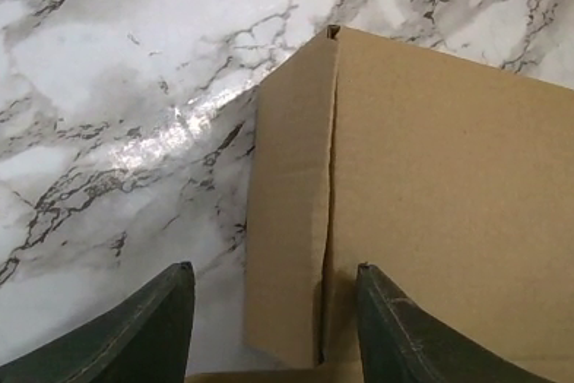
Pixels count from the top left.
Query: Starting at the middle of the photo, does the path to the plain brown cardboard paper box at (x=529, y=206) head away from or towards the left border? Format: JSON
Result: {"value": "away from"}
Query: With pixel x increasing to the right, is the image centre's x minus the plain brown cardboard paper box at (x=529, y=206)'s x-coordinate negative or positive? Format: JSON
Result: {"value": "negative"}
